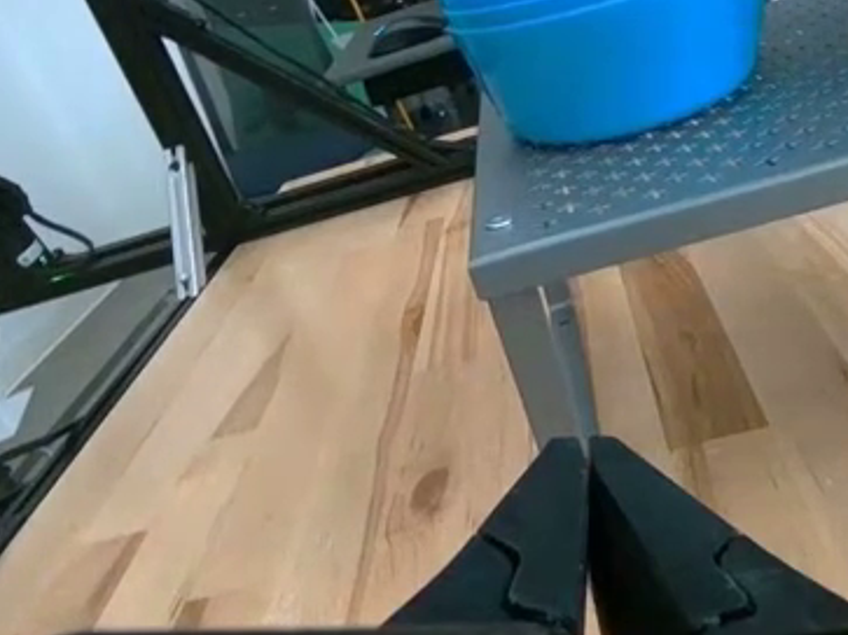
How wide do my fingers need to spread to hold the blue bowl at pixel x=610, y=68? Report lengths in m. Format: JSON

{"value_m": 0.042}

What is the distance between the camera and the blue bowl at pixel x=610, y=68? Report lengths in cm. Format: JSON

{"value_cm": 23.9}

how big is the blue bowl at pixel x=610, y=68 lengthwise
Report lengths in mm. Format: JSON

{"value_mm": 94}

